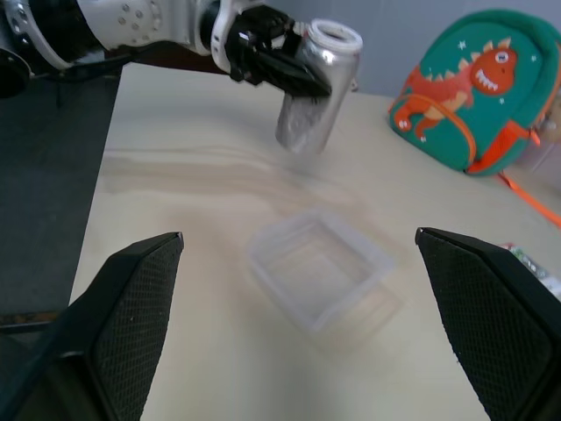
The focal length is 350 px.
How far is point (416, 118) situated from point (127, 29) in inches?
20.04

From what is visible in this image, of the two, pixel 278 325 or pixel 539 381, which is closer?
pixel 539 381

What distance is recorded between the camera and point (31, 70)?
11.44 inches

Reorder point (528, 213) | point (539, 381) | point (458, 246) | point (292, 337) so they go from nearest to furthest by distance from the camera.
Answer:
point (539, 381) < point (458, 246) < point (292, 337) < point (528, 213)

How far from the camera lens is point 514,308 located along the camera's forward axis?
6.3 cm

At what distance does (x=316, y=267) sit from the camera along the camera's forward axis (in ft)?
1.104

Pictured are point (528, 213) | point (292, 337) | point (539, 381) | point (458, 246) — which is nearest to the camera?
point (539, 381)

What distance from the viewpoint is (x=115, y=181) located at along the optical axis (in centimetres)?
36.6

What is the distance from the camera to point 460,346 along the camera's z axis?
7.9 centimetres

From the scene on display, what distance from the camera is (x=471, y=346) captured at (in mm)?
75

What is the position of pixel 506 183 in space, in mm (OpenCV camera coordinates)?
(407, -46, 605)

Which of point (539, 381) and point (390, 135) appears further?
point (390, 135)

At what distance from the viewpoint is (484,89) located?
0.547 m

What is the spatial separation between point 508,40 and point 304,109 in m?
0.438

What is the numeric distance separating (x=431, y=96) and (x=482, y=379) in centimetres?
63.5

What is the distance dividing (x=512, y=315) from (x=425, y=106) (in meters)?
0.627

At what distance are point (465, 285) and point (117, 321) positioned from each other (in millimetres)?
74

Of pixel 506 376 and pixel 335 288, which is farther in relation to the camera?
pixel 335 288

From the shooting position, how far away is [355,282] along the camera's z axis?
332 mm

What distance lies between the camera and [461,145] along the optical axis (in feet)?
1.911

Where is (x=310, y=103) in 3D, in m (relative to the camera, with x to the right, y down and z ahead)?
(0.032, -0.099, 0.320)

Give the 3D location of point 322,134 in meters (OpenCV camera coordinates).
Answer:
(0.046, -0.075, 0.345)

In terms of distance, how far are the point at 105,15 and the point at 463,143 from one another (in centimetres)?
54.8
